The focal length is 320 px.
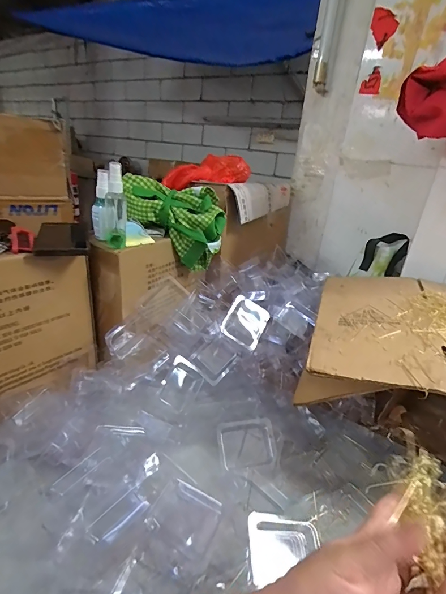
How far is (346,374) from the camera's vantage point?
42.7 centimetres

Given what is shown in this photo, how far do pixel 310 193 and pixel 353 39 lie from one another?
37.1 centimetres

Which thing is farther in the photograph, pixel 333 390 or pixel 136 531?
pixel 333 390

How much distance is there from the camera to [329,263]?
965 millimetres

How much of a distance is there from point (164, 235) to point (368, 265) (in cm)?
51.0

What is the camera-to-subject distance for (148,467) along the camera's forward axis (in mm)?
459

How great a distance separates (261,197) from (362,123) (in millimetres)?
319

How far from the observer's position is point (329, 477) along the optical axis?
1.626 feet

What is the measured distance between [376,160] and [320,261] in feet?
0.989

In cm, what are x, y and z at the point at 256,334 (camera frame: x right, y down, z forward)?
(6.4, 7.2, 61.8)

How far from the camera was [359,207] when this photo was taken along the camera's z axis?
897mm

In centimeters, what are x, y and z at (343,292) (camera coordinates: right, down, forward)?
(23.9, -0.8, 64.4)

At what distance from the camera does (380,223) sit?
86.7 centimetres

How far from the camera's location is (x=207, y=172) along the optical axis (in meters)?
0.788

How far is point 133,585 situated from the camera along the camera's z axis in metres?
0.353

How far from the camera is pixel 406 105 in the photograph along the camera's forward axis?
59.5cm

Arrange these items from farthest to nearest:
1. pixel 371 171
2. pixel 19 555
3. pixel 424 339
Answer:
1. pixel 371 171
2. pixel 424 339
3. pixel 19 555

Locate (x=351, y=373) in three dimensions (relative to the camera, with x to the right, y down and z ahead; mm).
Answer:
(170, 101, 427)

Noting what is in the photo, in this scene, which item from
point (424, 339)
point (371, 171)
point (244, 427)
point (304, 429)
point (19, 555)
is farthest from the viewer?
point (371, 171)

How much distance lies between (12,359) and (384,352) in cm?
57.2

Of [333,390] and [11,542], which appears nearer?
[11,542]

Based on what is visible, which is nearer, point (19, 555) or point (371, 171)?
point (19, 555)

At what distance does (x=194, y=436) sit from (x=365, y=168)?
783mm
